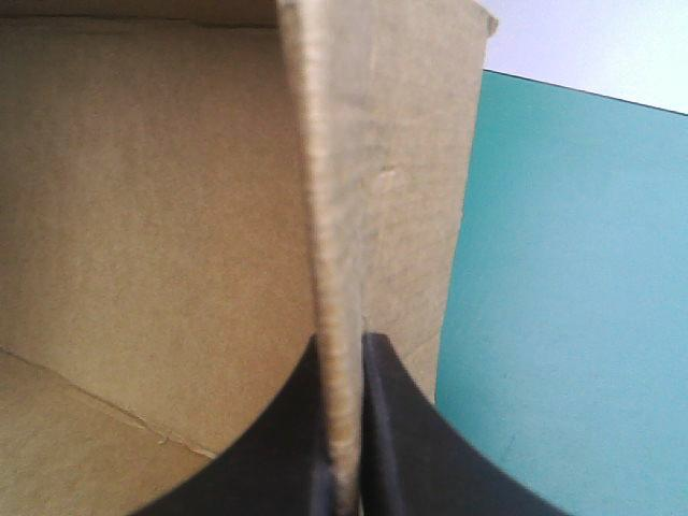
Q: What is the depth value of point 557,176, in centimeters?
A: ~42.5 cm
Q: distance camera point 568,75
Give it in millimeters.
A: ~473 mm
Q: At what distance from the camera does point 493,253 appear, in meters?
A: ~0.408 m
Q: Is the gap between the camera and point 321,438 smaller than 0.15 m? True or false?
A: true
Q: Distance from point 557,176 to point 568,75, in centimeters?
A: ~10.9 cm
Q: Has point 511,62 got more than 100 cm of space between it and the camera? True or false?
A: false
